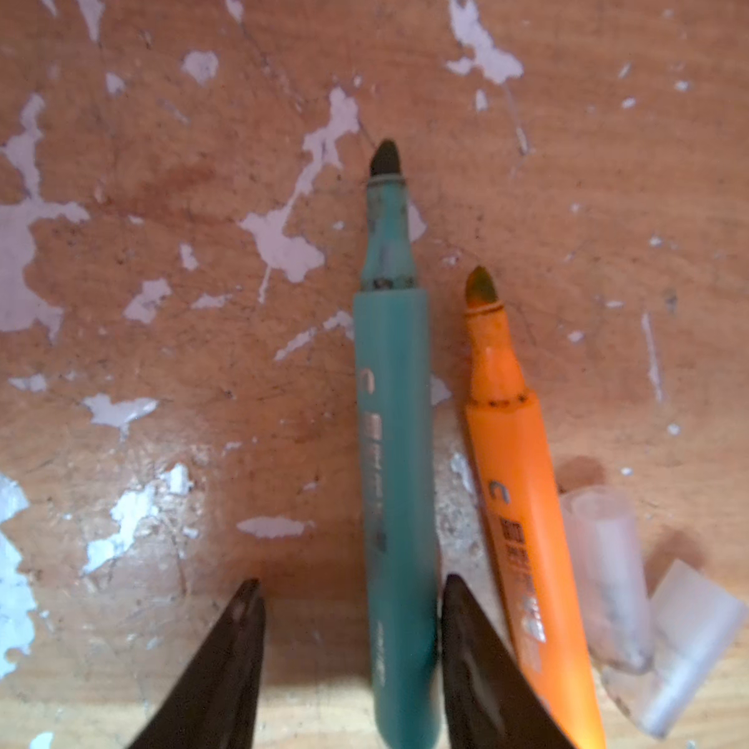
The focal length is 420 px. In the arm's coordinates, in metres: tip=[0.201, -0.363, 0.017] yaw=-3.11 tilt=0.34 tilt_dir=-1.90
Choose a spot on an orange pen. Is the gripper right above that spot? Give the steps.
Orange pen: pixel (507, 430)
Spot straight below the gripper: (338, 586)
Error right in the image ≈ 0.033 m
Error up in the image ≈ 0.039 m
Image right, in the arm's axes = (cos(yaw), sin(yaw)) = (cos(-3.11), sin(-3.11)) = (-1.000, -0.032)
Image up, in the arm's axes = (-sin(yaw), cos(yaw)) = (0.032, -1.000)
Move = error right × image right + error up × image up = 0.033 × (-1.000, -0.032) + 0.039 × (0.032, -1.000) = (-0.032, -0.040) m
New position = tip + move = (0.201, -0.363) + (-0.032, -0.040) = (0.169, -0.403) m
Distance to move = √((-0.032)² + (-0.040)²) = 0.051 m
Lined up (within 0.02 m)? 0.051 ≥ 0.02, so no
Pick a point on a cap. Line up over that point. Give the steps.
Cap: pixel (698, 617)
Spot straight below the gripper: (338, 586)
Error right in the image ≈ 0.083 m
Error up in the image ≈ -0.006 m
Image right, in the arm's axes = (cos(yaw), sin(yaw)) = (cos(-3.11), sin(-3.11)) = (-1.000, -0.032)
Image up, in the arm's axes = (-sin(yaw), cos(yaw)) = (0.032, -1.000)
Move = error right × image right + error up × image up = 0.083 × (-1.000, -0.032) + (-0.006) × (0.032, -1.000) = (-0.083, 0.003) m
New position = tip + move = (0.201, -0.363) + (-0.083, 0.003) = (0.118, -0.360) m
Distance to move = √((-0.083)² + 0.003²) = 0.083 m
Lined up to begin with (within 0.02 m)? 0.083 ≥ 0.02, so no
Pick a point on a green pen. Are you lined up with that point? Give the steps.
Green pen: pixel (391, 300)
Spot straight below the gripper: (338, 586)
Error right in the image ≈ 0.009 m
Error up in the image ≈ 0.063 m
Image right, in the arm's axes = (cos(yaw), sin(yaw)) = (cos(-3.11), sin(-3.11)) = (-1.000, -0.032)
Image up, in the arm's axes = (-sin(yaw), cos(yaw)) = (0.032, -1.000)
Move = error right × image right + error up × image up = 0.009 × (-1.000, -0.032) + 0.063 × (0.032, -1.000) = (-0.007, -0.063) m
New position = tip + move = (0.201, -0.363) + (-0.007, -0.063) = (0.194, -0.426) m
Distance to move = √((-0.007)² + (-0.063)²) = 0.063 m
Lined up (within 0.02 m)? 0.063 ≥ 0.02, so no
